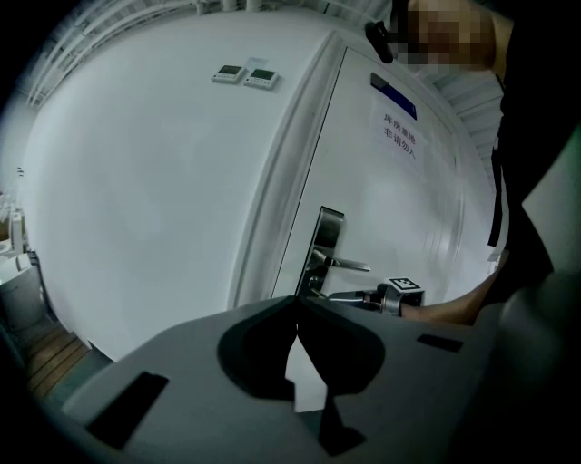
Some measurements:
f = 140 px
### What's the spatial distance between the handle at (x=343, y=265) and the surface at (x=300, y=159)?
a. 0.288 m b. 0.156 m
a

### The handle at (x=343, y=265) — depth?
a. 0.146 m b. 0.311 m
b

### What distance is the surface at (x=280, y=104) from the camera at?
a. 0.527 m b. 0.096 m c. 0.169 m d. 0.298 m
d

### Between the surface at (x=300, y=159) and the surface at (x=393, y=198), which is at greater depth?
a. the surface at (x=393, y=198) b. the surface at (x=300, y=159)
a

### What depth would a depth sensor at the camera report for the surface at (x=207, y=147)?
a. 0.155 m b. 0.283 m
b

### I'd like the distance from the camera to the surface at (x=329, y=242).
a. 1.515 m b. 0.178 m c. 0.742 m d. 0.364 m
d

### the camera and the surface at (x=247, y=294) less than 0.5 m apart?
a. Yes b. No
a

### Depth estimate for the surface at (x=294, y=105), please.
a. 0.293 m b. 0.631 m
a

